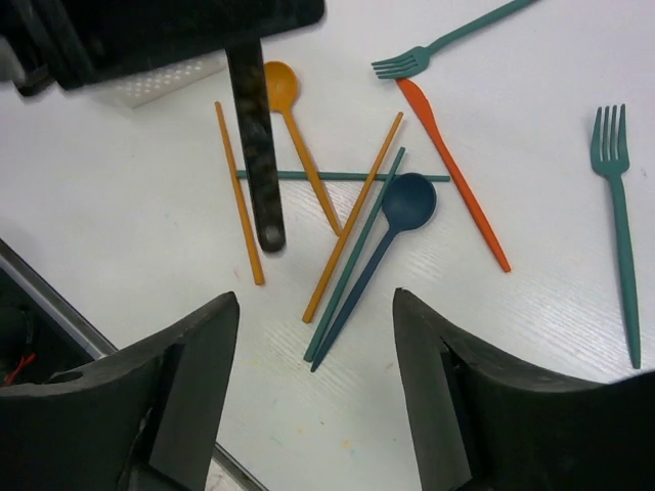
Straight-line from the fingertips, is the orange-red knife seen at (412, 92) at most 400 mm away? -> yes
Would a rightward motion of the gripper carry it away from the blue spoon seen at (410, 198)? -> no
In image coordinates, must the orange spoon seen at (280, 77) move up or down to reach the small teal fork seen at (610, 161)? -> down
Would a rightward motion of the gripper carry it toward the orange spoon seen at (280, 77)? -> no
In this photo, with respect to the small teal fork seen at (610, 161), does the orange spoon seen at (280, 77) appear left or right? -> left
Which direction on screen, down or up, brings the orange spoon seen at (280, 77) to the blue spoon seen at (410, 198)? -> down
